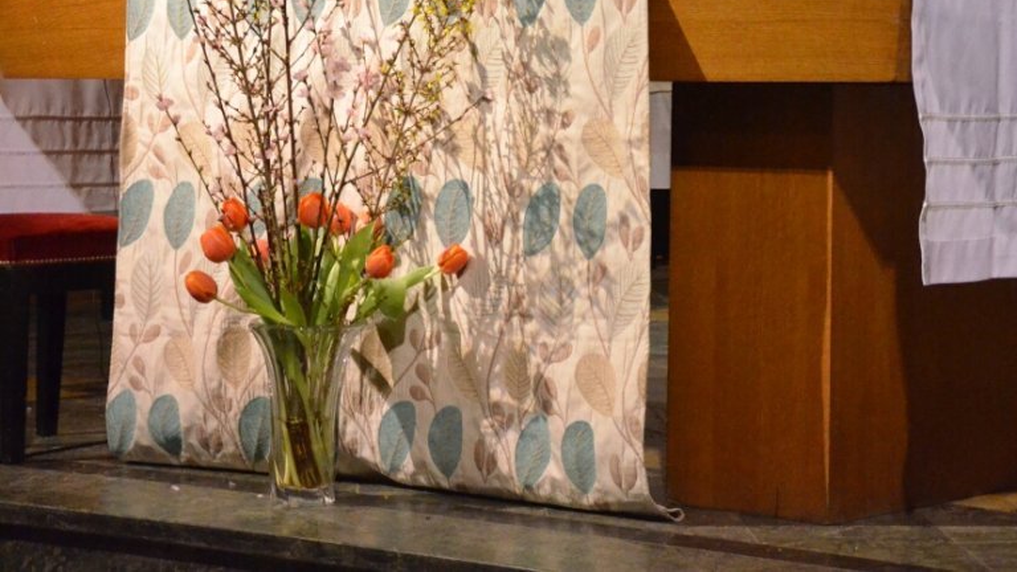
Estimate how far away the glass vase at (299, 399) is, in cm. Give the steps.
Endpoints: (305, 328), (291, 500)
Actual size ~ 30.2 cm
Size in the image = sqrt((305 - 291)**2 + (500 - 328)**2) = 173 px
Focal length ~ 4230 px
Distance from the camera = focal length * actual size / size in the image = 4230 * 30.2 / 173 = 738.4 cm
